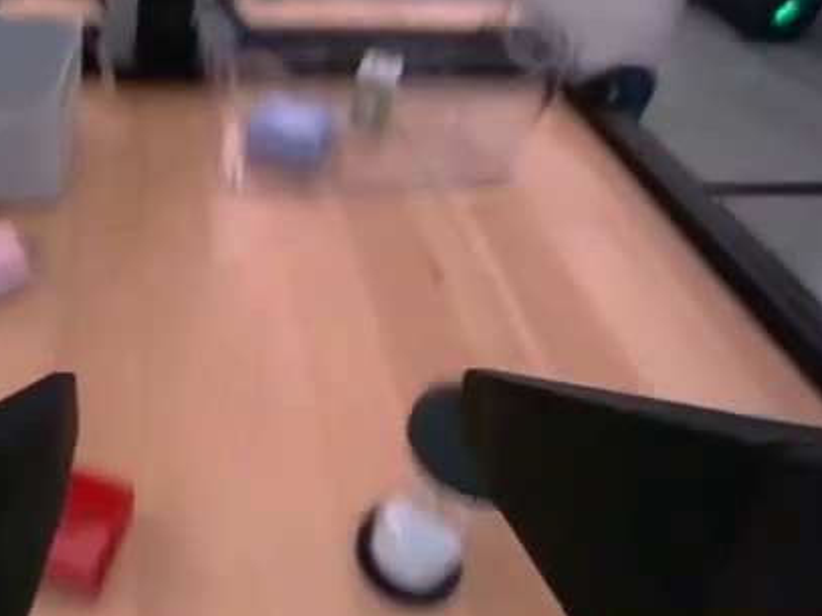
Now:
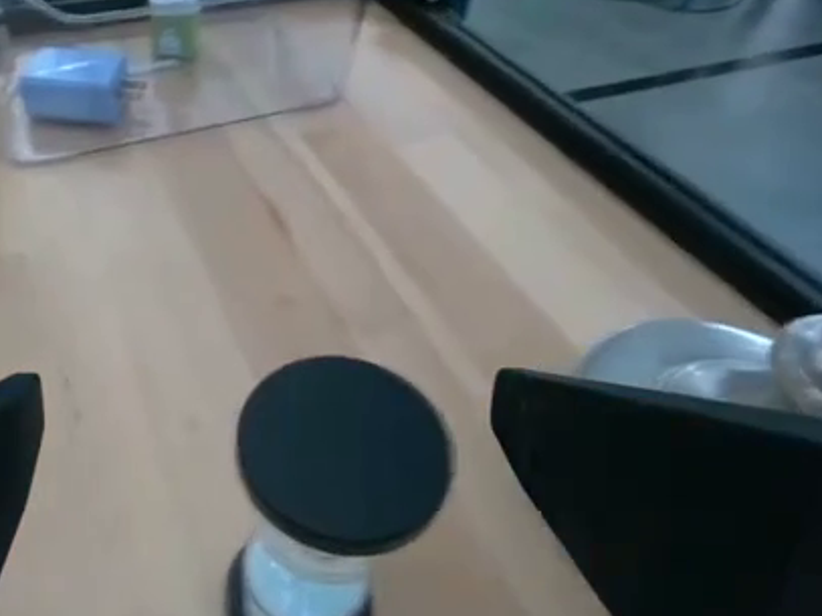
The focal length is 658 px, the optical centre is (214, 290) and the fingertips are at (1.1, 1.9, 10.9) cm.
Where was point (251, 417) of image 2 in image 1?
[418, 413]
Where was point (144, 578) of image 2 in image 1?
[301, 511]
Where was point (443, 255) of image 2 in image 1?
[569, 326]
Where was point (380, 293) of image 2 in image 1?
[507, 344]
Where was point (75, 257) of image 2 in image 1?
[274, 272]
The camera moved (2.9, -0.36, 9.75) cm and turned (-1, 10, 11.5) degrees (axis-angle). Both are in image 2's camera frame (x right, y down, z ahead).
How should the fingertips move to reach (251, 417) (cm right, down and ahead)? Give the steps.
Same point in image 1: (418, 413)
Lens distortion: small
Corrected for the turn = (418, 413) rotated by (1, -10, -11.5) degrees = (316, 366)
Parallax in x = 316 − 251 = 65 px
Pixels from centre = 316 − 214 = 102 px
Depth = (focal length × move right − pixels from centre × move ahead) / parallax = (658 × 2.9 − 102 × 9.75) / 65 = (1908.2 − 994.5) / 65 = 913.7 / 65 = 14.1 cm
Right of the camera = (x − centre x) × depth / focal length = (251 − 214) × 14.1 / 658 = 0.8 cm
Down from the camera = (y − centre y) × depth / focal length = (417 − 290) × 14.1 / 658 = 2.7 cm
Offset = (right, down, depth) − fingertips = (0.8, 2.7, 14.1) − (1.1, 1.9, 10.9) = (-0.3, 0.8, 3.2) cm
Would the fingertips close on that exact spot? no
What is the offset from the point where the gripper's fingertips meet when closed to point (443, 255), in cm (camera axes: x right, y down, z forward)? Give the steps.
Same point in image 1: (569, 326)
Lens distortion: small, but there's too little parallax to triangulate reliably
Depth by eye ≈ 33.2 cm
Right of the camera = (x − centre x) × depth / focal length = (443 − 214) × 33.2 / 658 = 11.6 cm
Down from the camera = (y − centre y) × depth / focal length = (255 − 290) × 33.2 / 658 = -1.8 cm
Offset = (right, down, depth) − fingertips = (11.6, -1.8, 33.2) − (1.1, 1.9, 10.9) = (10.5, -3.7, 22.3) cm
Would the fingertips close on that exact spot? no
